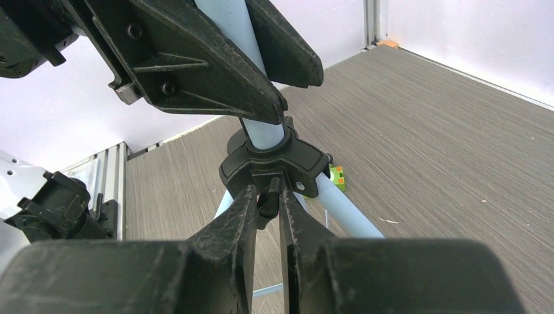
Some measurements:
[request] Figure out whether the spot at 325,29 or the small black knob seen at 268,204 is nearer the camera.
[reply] The small black knob seen at 268,204
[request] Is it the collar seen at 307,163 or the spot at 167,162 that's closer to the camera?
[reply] The collar seen at 307,163
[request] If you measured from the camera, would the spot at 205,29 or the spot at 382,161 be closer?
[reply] The spot at 205,29
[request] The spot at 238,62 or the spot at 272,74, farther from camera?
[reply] The spot at 272,74
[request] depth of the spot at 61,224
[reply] Around 37.3 centimeters
